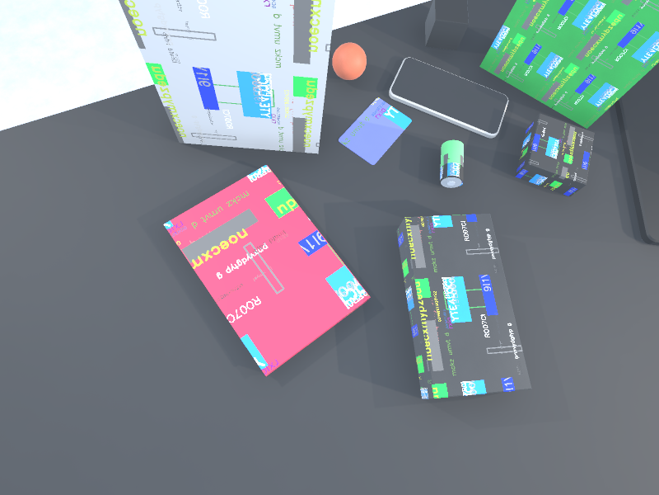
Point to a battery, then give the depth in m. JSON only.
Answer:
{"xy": [451, 164], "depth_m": 0.476}

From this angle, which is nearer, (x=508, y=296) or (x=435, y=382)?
(x=435, y=382)

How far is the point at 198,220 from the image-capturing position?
43.8cm

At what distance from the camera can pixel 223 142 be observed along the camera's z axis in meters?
0.479

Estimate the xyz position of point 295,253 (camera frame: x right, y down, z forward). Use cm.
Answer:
(-3.6, 0.6, 43.4)

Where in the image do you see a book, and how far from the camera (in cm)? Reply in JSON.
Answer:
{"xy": [267, 267], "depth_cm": 42.6}

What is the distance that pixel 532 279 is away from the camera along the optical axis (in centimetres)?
46.3

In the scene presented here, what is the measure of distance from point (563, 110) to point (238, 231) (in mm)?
443

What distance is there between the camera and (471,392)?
0.378m

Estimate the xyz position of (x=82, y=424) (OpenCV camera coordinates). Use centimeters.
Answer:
(-22.2, 15.9, 37.5)

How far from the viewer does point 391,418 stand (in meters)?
0.400

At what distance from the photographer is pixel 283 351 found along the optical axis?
39.9cm

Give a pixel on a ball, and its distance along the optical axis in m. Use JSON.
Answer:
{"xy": [349, 61], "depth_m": 0.501}

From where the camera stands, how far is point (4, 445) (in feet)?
1.195

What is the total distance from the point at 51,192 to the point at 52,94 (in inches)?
44.71

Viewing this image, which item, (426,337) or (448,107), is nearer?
(426,337)

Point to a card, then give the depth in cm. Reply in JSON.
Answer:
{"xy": [375, 131], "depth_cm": 51.2}

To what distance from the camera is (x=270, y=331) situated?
1.327 feet

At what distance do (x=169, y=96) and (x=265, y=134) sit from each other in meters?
0.104

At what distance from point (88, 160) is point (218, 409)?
0.308 meters

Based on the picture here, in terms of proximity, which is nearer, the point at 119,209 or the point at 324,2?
the point at 324,2
